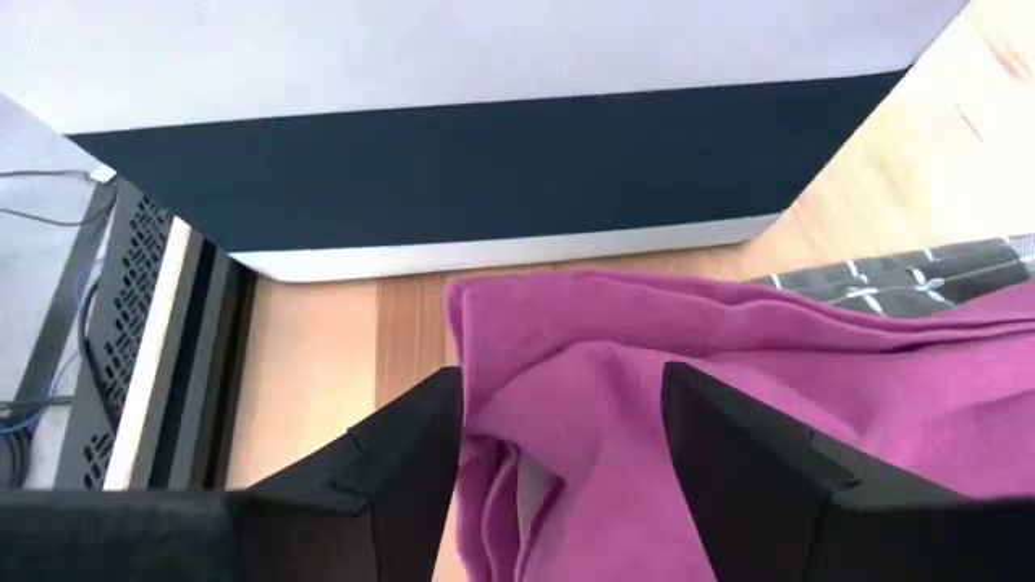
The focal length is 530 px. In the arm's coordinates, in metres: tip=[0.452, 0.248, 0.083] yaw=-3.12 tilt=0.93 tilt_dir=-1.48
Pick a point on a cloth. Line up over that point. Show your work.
Cloth: pixel (623, 424)
Spot straight below the gripper: (573, 461)
Error right in the image ≈ 0.015 m
Error up in the image ≈ 0.011 m
Image right, in the arm's axes = (cos(yaw), sin(yaw)) = (cos(-3.12), sin(-3.12)) = (-1.000, -0.022)
Image up, in the arm's axes = (-sin(yaw), cos(yaw)) = (0.022, -1.000)
Move = error right × image right + error up × image up = 0.015 × (-1.000, -0.022) + 0.011 × (0.022, -1.000) = (-0.015, -0.011) m
New position = tip + move = (0.452, 0.248) + (-0.015, -0.011) = (0.437, 0.237) m
Length of the move = √((-0.015)² + (-0.011)²) = 0.019 m
Lined up already (within 0.02 m)? 0.019 < 0.02, so yes
